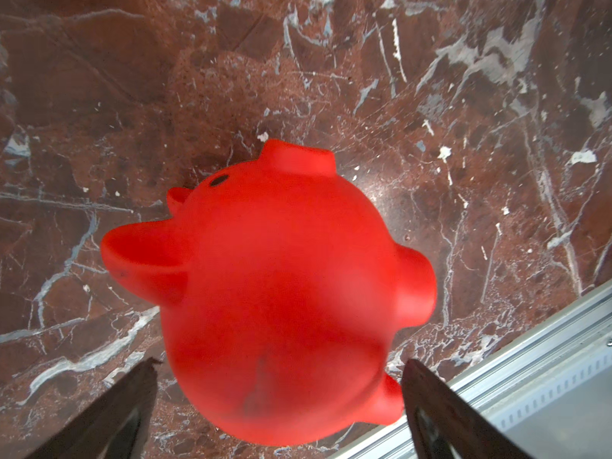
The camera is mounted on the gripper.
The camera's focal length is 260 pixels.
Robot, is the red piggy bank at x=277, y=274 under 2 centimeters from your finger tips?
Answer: no
